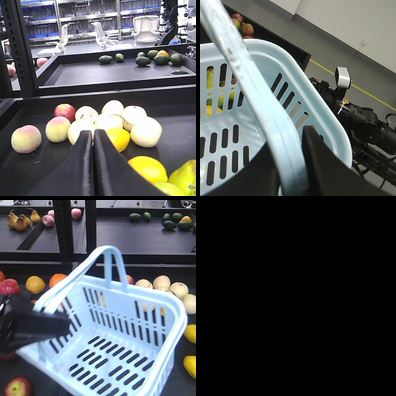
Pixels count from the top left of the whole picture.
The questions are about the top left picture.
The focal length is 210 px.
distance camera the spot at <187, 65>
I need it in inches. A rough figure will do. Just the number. 48
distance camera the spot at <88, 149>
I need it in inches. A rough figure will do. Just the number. 4
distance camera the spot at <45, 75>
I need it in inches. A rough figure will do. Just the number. 47
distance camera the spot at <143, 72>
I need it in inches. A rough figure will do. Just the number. 48
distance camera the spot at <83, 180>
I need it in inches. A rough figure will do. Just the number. 3
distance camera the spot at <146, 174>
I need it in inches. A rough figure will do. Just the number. 17
